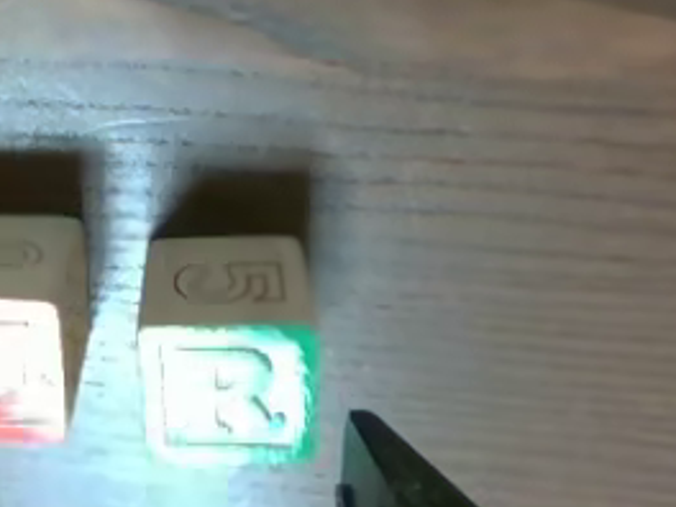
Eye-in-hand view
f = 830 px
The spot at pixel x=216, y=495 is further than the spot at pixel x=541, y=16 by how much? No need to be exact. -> By about 5 cm.
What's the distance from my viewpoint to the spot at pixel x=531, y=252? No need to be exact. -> Around 17 cm.
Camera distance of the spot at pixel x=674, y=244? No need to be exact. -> Approximately 18 cm.
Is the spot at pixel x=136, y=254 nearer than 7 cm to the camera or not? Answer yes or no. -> no
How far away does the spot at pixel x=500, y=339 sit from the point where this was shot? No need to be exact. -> Somewhere near 18 cm.
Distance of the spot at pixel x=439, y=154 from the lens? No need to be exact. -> I'd say 16 cm.
